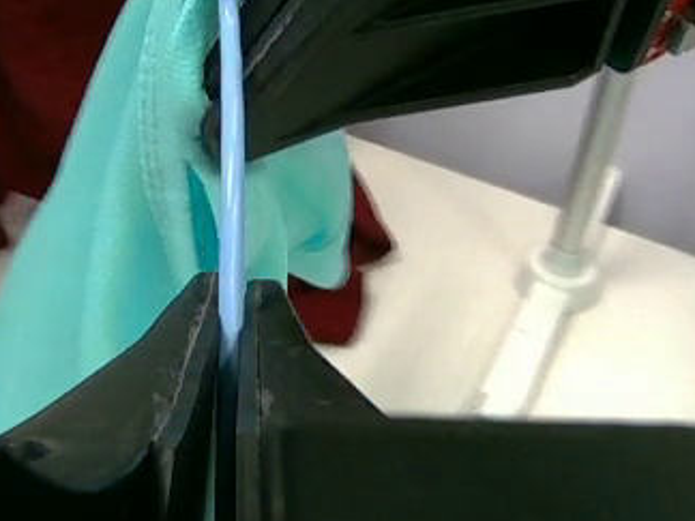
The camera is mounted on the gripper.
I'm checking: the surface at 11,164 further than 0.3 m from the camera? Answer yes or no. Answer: Yes.
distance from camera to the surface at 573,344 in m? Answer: 0.654
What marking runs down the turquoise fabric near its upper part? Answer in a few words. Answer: A line of stitching
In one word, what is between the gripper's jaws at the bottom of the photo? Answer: Rod
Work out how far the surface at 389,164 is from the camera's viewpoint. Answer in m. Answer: 0.832
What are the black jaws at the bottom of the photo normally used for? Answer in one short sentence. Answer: They are used to grip and hold objects.
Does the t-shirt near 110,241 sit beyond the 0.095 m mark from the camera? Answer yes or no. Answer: Yes.
